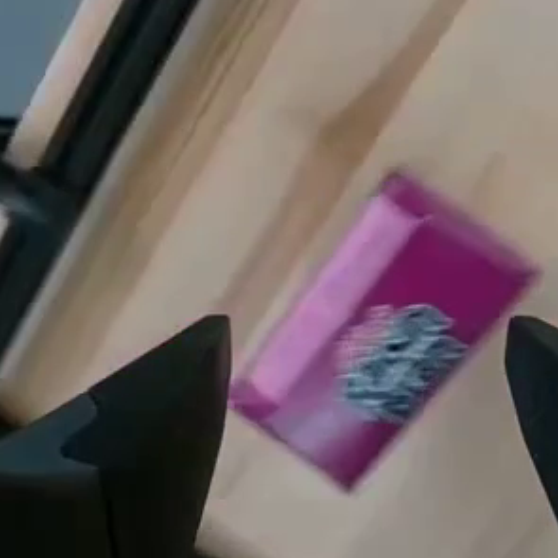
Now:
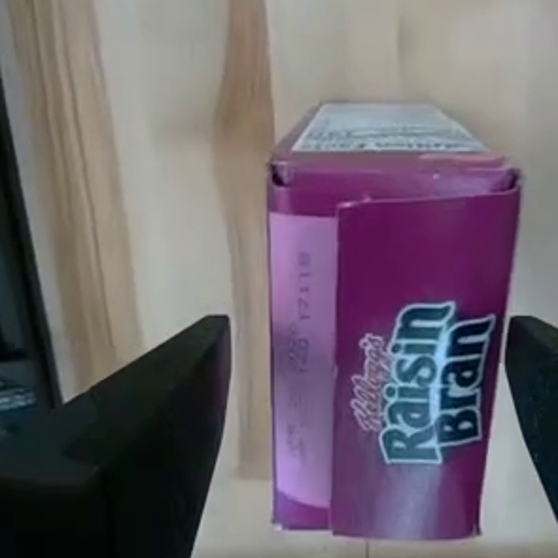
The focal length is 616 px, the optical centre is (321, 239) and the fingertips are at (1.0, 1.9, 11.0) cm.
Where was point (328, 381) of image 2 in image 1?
[336, 319]
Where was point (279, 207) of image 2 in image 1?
[386, 192]
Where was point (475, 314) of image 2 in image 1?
[458, 337]
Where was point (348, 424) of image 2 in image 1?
[330, 355]
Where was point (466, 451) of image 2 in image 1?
[390, 424]
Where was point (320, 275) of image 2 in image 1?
[379, 250]
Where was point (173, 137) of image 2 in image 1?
[290, 119]
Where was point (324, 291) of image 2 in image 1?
[374, 261]
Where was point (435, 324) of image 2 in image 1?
[431, 327]
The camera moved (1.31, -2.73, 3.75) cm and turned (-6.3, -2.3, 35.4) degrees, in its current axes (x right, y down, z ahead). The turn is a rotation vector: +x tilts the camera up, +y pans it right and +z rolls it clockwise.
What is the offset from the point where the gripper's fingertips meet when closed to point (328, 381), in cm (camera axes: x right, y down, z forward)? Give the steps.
Match in image 1: (336, 319)
Lens distortion: small
Without the rotation = (336, 319) rotated by (6.3, 2.3, -35.4) degrees = (382, 224)
Disparity in y = 224 - 381 = -157 px
Pixels from centre = 224 - 239 = -15 px
Depth = (focal length * move down - pixels from centre * move ahead) / disparity = (616 * (-2.73) - (-15) * 3.75) / (-157) = (-1681.68 - (-56.25)) / (-157) = -1625.43 / (-157) = 10.4 cm
Right of the camera = (x - centre x) * depth / focal length = (328 - 321) * 10.4 / 616 = 0.1 cm
Down from the camera = (y - centre y) * depth / focal length = (381 - 239) * 10.4 / 616 = 2.4 cm
From the fingertips = (right, down, depth) - fingertips = (0.1, 2.4, 10.4) - (1.0, 1.9, 11.0) = (-0.9, 0.5, -0.6) cm
Between the fingers? yes
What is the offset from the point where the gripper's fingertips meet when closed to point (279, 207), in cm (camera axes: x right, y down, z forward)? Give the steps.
Match in image 1: (386, 192)
Lens distortion: small
Without the rotation = (386, 192) rotated by (6.3, 2.3, -35.4) degrees = (350, 90)
Disparity in y = 90 - 207 = -117 px
Pixels from centre = 90 - 239 = -149 px
Depth = (focal length * move down - pixels from centre * move ahead) / disparity = (616 * (-2.73) - (-149) * 3.75) / (-117) = (-1681.68 - (-558.75)) / (-117) = -1122.93 / (-117) = 9.6 cm
Right of the camera = (x - centre x) * depth / focal length = (279 - 321) * 9.6 / 616 = -0.7 cm
Down from the camera = (y - centre y) * depth / focal length = (207 - 239) * 9.6 / 616 = -0.5 cm
From the fingertips = (right, down, depth) - fingertips = (-0.7, -0.5, 9.6) - (1.0, 1.9, 11.0) = (-1.7, -2.4, -1.4) cm
Between the fingers? no
